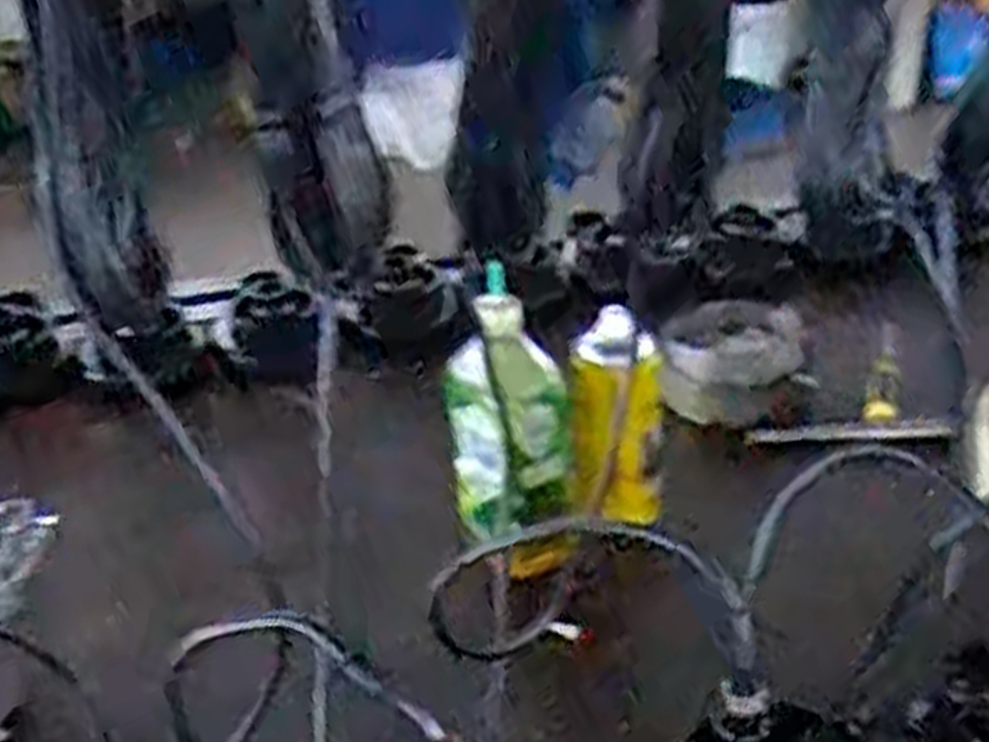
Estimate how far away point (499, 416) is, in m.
0.928
